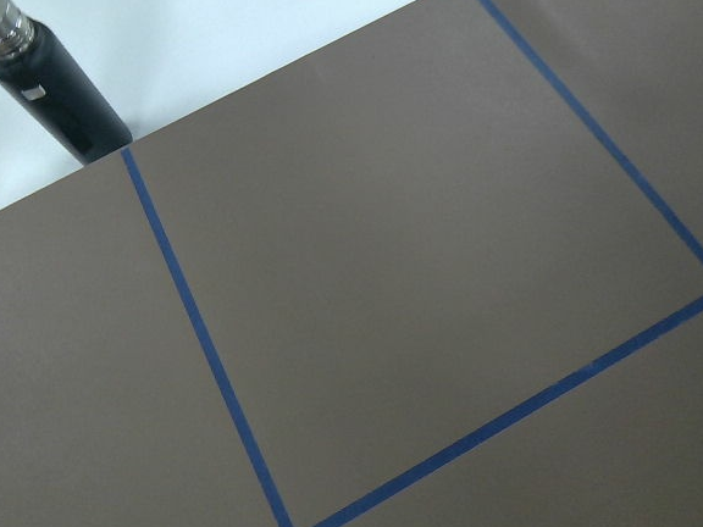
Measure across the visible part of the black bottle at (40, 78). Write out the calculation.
Real span ≈ 6.7 cm
Endpoints: (18, 101), (67, 52)
Span in the image = √((67 − 18)² + (101 − 52)²) = 69 px
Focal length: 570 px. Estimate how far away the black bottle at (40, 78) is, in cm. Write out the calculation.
Depth = focal length × real span ÷ span in the image = 570 × 6.7 ÷ 69 = 55.3 cm
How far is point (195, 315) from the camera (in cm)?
49.8
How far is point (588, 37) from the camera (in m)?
0.56
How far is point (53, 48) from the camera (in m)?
0.55
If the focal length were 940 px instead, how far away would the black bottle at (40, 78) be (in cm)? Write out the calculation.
Depth = focal length × real span ÷ span in the image = 940 × 6.7 ÷ 69 = 91.3 cm
